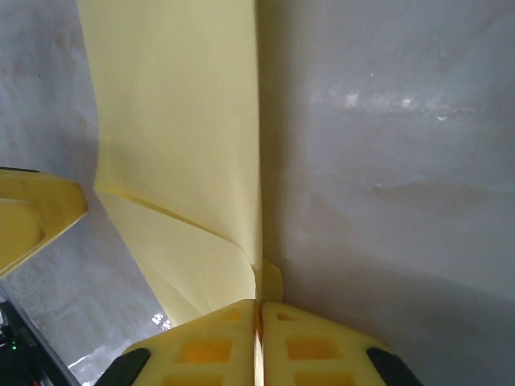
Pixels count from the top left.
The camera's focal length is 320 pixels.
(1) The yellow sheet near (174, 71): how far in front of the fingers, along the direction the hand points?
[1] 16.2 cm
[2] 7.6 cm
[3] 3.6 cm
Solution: 3
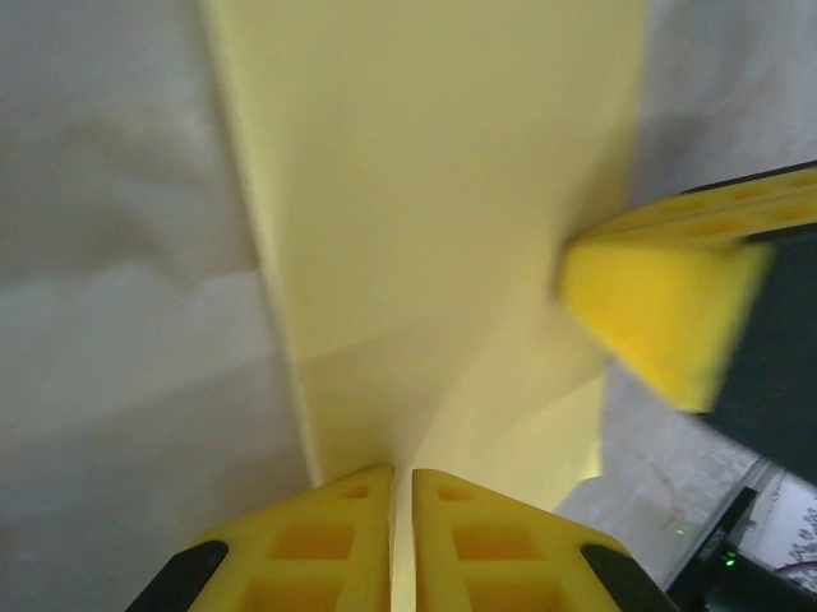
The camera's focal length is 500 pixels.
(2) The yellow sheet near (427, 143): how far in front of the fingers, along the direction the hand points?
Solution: 1.3 cm.
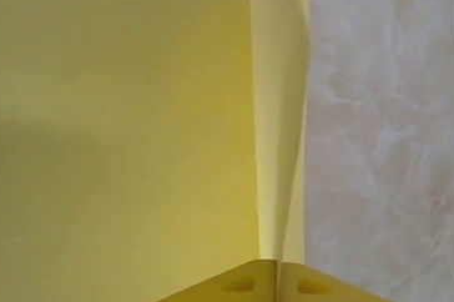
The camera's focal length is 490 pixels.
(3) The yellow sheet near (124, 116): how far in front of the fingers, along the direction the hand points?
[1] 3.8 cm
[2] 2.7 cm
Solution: 2
